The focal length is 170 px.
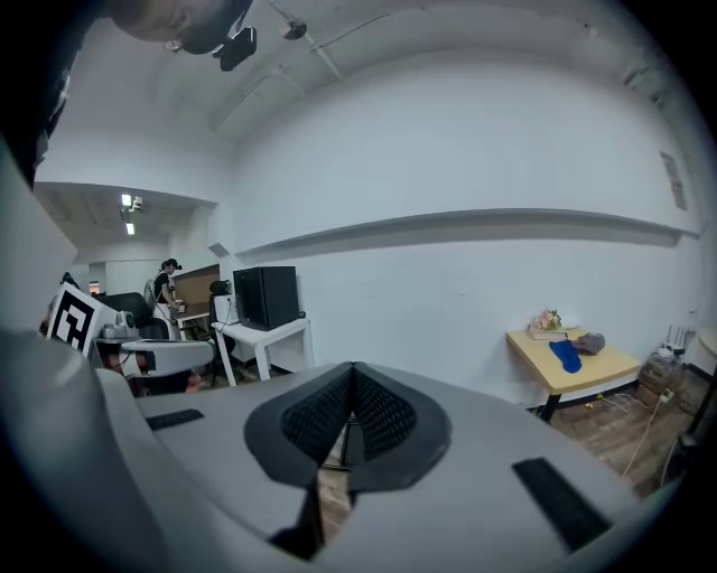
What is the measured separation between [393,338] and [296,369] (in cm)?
121.0

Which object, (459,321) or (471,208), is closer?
(471,208)

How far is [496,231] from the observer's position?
88.1cm

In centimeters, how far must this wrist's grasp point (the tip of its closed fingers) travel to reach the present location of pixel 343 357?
147.6

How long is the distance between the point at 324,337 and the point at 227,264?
1646mm

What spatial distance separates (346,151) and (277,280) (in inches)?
45.51

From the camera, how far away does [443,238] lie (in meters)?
1.04

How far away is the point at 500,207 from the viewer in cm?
73.6

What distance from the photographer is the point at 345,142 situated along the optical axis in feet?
3.59

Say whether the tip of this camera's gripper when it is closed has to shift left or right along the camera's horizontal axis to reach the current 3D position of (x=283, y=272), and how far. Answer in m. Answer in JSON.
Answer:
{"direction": "left", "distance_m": 0.604}

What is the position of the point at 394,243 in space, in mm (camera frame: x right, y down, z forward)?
(280, -287, 1181)

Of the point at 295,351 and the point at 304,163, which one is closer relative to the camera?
the point at 304,163

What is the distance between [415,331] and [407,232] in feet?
2.36

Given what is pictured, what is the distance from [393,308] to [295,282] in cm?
89.8

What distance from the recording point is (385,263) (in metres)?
1.22

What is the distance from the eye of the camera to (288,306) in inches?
55.15

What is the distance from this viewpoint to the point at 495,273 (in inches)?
35.75

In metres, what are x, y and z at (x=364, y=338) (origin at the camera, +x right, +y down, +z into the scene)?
(0.070, 0.455, 1.339)

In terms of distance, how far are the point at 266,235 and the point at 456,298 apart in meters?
1.75

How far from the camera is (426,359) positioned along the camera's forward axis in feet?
3.73

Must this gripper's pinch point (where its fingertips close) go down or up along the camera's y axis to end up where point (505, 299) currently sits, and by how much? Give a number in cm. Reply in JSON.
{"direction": "down", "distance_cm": 5.4}

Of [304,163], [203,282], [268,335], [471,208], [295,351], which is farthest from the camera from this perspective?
[203,282]

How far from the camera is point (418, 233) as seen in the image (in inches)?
43.52

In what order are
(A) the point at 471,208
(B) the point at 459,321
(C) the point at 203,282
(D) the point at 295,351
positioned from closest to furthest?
(A) the point at 471,208, (B) the point at 459,321, (D) the point at 295,351, (C) the point at 203,282

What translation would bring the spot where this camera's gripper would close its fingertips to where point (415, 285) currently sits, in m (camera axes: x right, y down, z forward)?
(0.421, -0.033, 1.038)

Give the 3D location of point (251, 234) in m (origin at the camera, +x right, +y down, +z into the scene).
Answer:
(-1.152, -0.537, 1.650)

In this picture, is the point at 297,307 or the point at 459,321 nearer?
the point at 459,321
